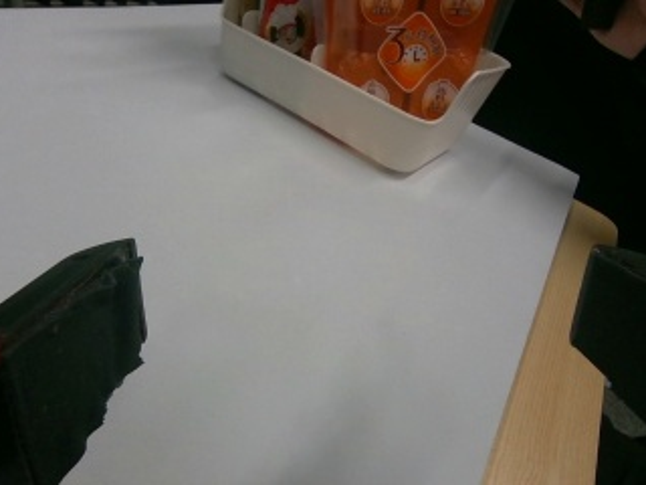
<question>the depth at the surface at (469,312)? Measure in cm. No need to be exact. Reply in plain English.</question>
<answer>Seen from the camera, the surface at (469,312) lies at a depth of 26 centimetres.</answer>
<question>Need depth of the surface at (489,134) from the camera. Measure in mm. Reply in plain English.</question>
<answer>The estimated depth of the surface at (489,134) from the camera is 513 millimetres.</answer>
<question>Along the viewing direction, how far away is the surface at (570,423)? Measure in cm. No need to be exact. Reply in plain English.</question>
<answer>The estimated depth of the surface at (570,423) from the camera is 24 centimetres.</answer>
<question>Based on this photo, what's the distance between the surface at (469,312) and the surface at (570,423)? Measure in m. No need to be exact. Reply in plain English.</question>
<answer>A string stretched from the surface at (469,312) to the surface at (570,423) would measure 0.08 metres.</answer>
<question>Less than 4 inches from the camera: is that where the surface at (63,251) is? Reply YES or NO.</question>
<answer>NO</answer>
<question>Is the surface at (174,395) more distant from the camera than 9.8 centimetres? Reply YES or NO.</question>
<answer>YES</answer>
